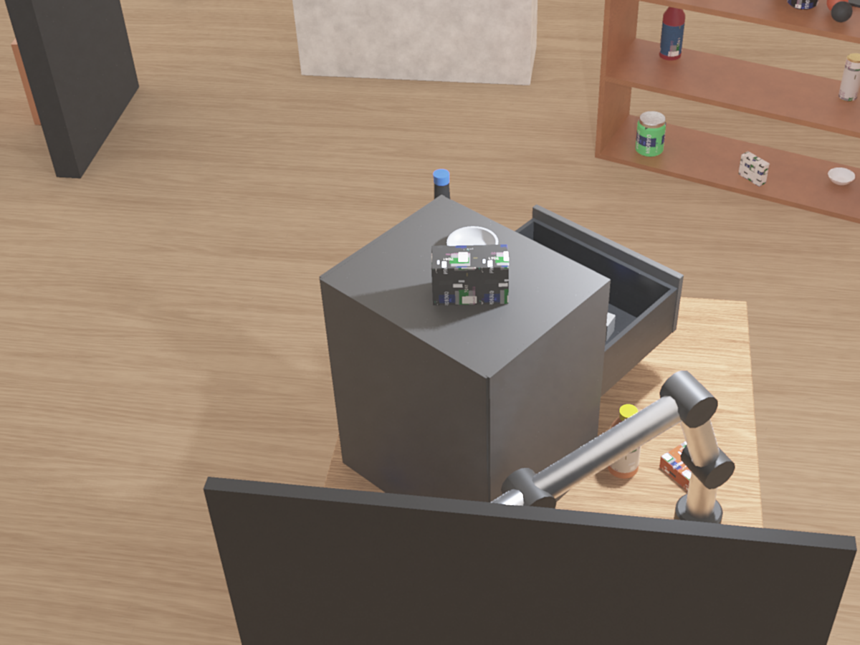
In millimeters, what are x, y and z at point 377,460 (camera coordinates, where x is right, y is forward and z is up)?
(-89, 2009, -232)

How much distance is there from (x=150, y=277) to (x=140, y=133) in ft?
2.640

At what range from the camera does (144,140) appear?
4.052 m

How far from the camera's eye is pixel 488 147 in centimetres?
394.5

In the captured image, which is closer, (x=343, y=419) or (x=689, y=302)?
(x=343, y=419)

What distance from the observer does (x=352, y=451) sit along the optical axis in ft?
6.753

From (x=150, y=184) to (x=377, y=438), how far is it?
7.055 ft

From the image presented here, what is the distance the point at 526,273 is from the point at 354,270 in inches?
10.41

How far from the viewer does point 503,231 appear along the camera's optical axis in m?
1.902

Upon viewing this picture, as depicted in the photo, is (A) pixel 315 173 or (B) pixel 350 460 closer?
(B) pixel 350 460

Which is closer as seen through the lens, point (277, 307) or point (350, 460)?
point (350, 460)

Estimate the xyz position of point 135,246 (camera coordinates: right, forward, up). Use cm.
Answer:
(-89.0, 361.1, 23.1)

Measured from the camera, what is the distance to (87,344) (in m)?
3.285

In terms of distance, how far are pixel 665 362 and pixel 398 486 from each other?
600 millimetres

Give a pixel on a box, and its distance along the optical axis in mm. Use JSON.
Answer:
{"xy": [470, 274], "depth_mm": 1732}

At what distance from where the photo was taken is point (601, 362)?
1.910 meters

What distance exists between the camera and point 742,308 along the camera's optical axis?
2.376m

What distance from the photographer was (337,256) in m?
3.536
